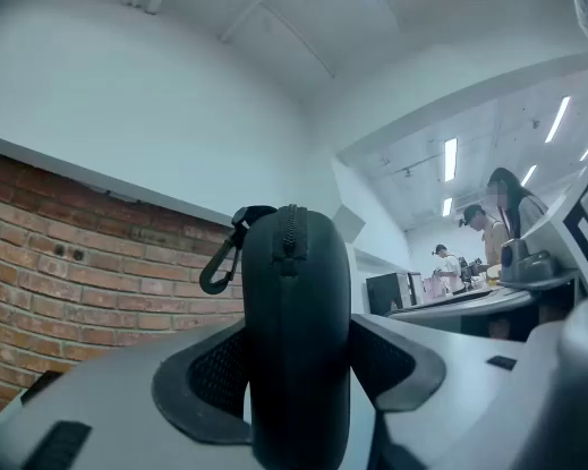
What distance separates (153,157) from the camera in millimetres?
489

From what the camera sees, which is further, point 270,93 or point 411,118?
point 270,93

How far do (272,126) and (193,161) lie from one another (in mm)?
774

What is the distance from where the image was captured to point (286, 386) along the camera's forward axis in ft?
0.26

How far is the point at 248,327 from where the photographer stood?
0.09 metres

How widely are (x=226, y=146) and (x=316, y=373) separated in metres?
0.92

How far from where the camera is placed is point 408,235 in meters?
4.18

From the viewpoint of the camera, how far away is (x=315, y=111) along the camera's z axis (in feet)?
5.25

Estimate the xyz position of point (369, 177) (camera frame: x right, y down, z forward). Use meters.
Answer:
(1.320, -1.015, 2.736)

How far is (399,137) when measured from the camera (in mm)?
1107

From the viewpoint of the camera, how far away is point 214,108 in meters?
0.77

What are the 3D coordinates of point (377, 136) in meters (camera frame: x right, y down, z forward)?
(0.641, -0.765, 1.123)

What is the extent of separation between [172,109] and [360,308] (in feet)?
5.25

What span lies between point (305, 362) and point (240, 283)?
2.373 ft

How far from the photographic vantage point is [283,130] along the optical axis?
1.24 metres

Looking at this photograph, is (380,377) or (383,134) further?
(383,134)

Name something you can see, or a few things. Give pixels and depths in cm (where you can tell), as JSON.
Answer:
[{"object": "glasses case", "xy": [295, 307]}, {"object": "zip", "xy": [290, 241], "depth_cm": 8.9}]

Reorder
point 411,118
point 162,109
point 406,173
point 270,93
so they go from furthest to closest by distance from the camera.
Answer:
point 406,173 > point 270,93 > point 411,118 > point 162,109
